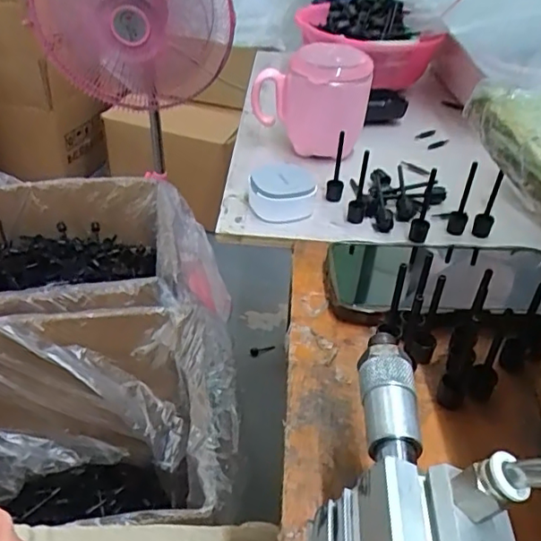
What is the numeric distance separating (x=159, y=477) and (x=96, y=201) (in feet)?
1.747

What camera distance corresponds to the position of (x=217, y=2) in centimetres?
94.6

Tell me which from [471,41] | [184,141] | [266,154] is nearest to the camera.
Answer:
[471,41]

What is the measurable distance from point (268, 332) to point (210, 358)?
679 millimetres

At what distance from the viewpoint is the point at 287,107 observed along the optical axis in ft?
1.839

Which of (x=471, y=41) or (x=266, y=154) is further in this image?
(x=266, y=154)

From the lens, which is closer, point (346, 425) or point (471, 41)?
point (346, 425)

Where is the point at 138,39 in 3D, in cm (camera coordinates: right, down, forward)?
(-22.0, -38.5, 93.0)

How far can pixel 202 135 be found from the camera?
1.514m

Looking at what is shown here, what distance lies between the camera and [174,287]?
2.722 feet

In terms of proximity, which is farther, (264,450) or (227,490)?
(264,450)

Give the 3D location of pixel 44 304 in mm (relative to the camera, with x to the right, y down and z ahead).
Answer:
(-312, 48, 771)

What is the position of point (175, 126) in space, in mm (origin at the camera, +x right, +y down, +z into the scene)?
(-265, -400, 1553)

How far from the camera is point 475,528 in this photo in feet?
0.555

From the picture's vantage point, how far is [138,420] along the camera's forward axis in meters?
0.758

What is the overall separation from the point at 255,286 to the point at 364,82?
97.4cm

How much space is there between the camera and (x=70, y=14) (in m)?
0.999

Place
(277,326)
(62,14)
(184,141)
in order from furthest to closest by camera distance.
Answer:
(184,141), (277,326), (62,14)

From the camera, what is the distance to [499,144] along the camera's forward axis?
28.6cm

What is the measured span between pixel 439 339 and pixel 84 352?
1.813ft

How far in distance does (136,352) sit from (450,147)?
486 mm

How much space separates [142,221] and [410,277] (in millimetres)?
689

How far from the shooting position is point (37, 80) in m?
1.645
